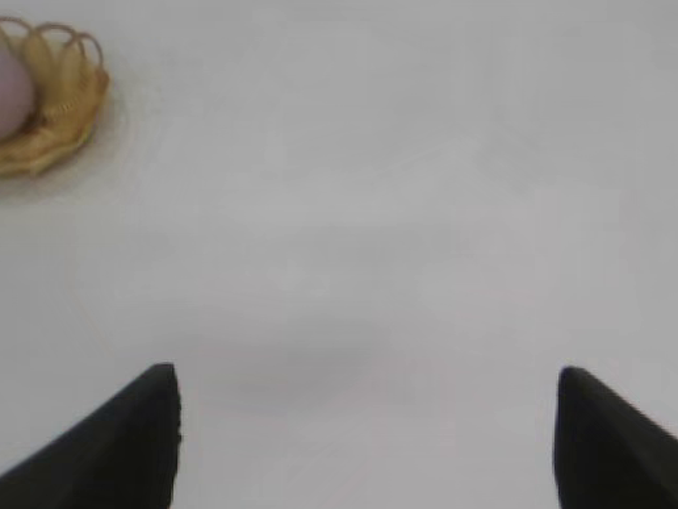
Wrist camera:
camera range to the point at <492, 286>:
37 cm
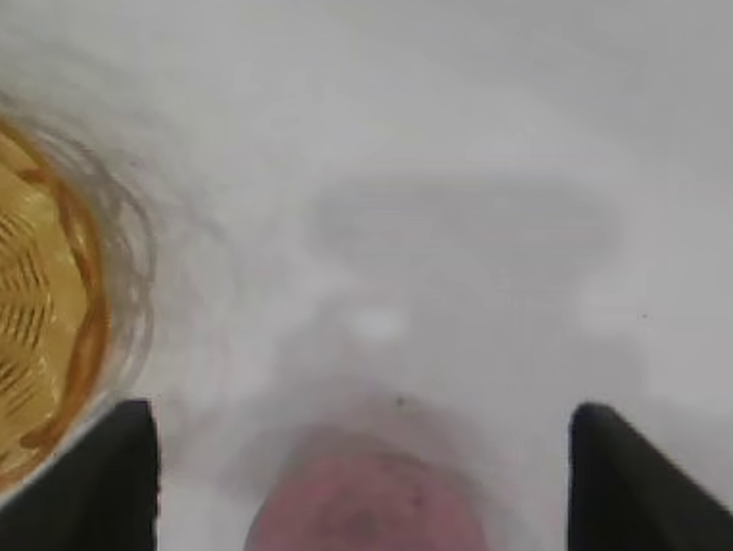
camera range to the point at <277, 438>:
30 cm
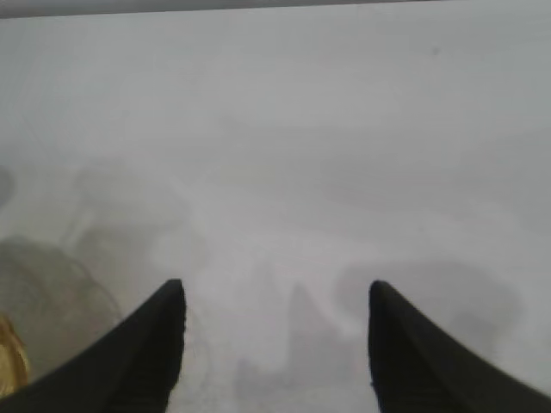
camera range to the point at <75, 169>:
35 cm
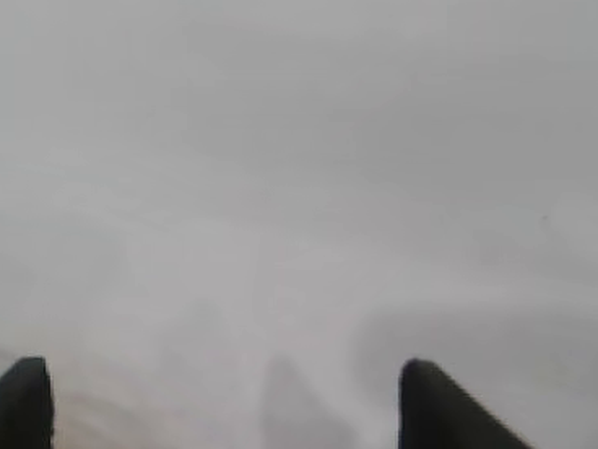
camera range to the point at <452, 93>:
29 cm
